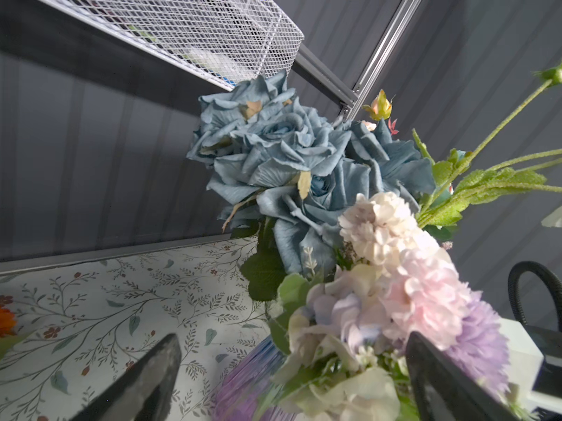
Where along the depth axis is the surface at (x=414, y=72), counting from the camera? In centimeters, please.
Its depth is about 59.7 cm.

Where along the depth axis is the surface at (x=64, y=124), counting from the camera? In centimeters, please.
Its depth is about 33.2 cm.

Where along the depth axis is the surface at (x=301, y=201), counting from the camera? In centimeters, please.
Its depth is about 14.7 cm.

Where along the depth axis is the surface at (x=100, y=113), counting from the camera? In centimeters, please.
Its depth is about 34.8 cm.

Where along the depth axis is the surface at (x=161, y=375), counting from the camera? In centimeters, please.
Its depth is about 8.3 cm.

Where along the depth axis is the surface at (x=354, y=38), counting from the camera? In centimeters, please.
Its depth is about 56.2 cm.

